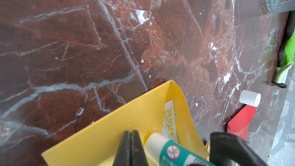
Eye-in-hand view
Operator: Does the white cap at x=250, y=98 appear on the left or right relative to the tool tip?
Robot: right
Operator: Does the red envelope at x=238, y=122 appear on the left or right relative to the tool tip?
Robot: right
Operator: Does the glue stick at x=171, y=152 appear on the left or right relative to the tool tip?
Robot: right
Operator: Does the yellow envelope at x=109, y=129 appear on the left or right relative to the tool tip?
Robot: left
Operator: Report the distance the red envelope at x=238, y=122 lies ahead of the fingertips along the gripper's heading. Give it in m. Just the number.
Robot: 0.088
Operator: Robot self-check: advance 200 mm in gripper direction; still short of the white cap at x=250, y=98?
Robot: no
